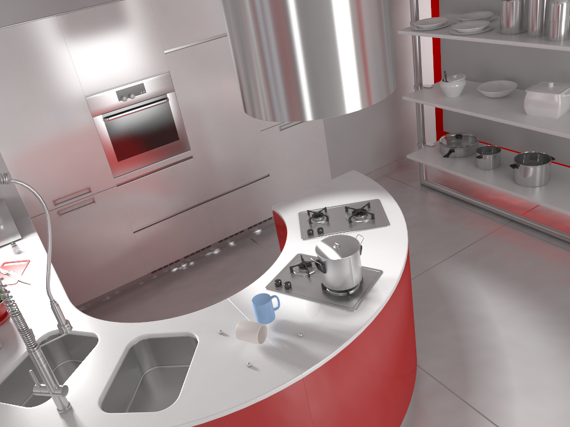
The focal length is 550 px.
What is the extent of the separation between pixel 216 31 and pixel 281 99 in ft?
6.96

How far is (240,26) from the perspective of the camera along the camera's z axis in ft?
6.43

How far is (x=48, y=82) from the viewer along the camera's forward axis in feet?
11.2

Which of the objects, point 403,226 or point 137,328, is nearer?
point 137,328

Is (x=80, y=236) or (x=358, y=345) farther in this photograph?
(x=80, y=236)

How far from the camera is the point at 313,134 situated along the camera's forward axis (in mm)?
4634

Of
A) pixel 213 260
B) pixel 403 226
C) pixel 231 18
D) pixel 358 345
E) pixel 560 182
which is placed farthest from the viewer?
pixel 213 260

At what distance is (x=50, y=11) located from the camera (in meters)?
3.29

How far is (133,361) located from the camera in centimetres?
231

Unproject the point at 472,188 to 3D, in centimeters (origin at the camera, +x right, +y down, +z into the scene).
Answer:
(162, -22, 472)

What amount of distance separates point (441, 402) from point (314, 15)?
205 centimetres

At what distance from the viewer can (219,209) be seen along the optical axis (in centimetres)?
438

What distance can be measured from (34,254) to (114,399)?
4.47 feet

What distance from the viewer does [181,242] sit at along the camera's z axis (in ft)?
14.1

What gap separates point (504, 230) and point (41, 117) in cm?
333

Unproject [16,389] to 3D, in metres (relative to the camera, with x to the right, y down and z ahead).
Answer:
(-1.13, 0.75, 2.31)

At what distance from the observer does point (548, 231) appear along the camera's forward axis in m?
3.90

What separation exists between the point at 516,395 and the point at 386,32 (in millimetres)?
1952

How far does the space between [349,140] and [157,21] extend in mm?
1987

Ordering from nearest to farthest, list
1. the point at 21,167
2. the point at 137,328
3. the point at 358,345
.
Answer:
1. the point at 358,345
2. the point at 137,328
3. the point at 21,167

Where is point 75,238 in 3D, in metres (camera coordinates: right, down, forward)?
(-1.47, 0.17, 3.83)

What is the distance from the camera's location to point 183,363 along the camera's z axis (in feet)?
7.79
